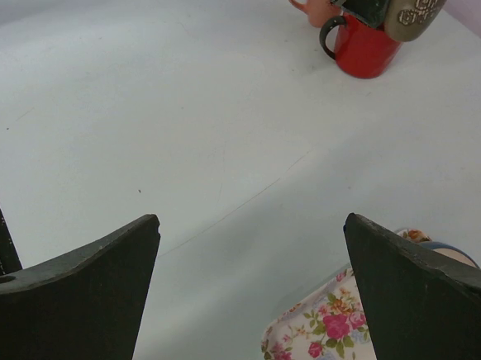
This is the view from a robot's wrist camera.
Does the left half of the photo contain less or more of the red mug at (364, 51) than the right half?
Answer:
Less
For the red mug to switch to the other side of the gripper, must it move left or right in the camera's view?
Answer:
Left
